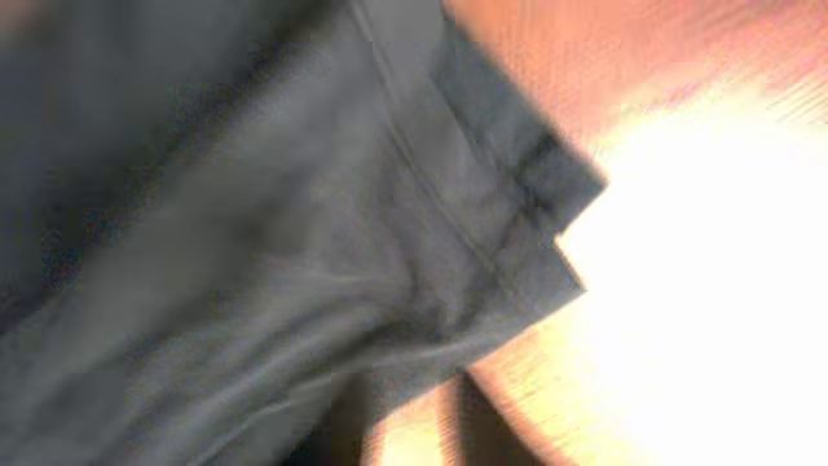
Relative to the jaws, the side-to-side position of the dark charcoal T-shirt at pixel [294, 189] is 5 centimetres to the left.
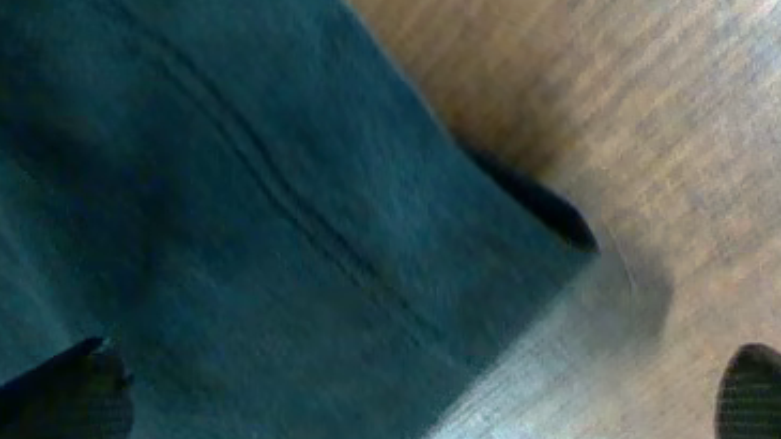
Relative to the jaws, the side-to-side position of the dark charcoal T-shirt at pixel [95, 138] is 5 centimetres to the left.
